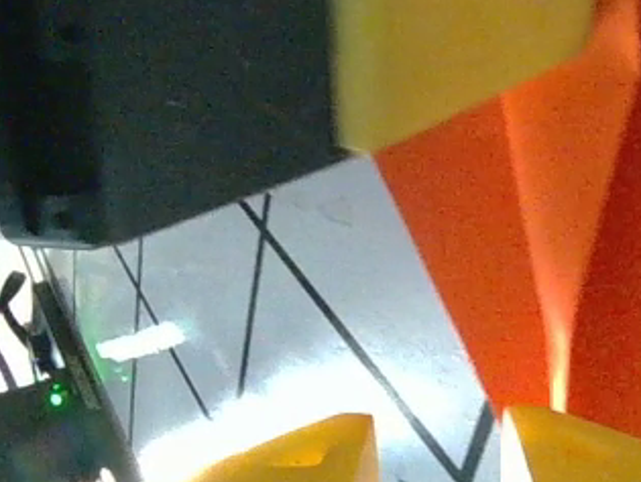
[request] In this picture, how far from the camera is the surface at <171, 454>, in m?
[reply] 0.368 m, roughly.
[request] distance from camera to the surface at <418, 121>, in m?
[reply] That's 0.096 m.
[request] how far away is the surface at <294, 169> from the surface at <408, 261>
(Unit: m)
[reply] Roughly 0.088 m.
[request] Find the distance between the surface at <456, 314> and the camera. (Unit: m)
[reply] 0.160 m.
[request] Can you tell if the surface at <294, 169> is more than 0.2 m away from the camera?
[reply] Nope.
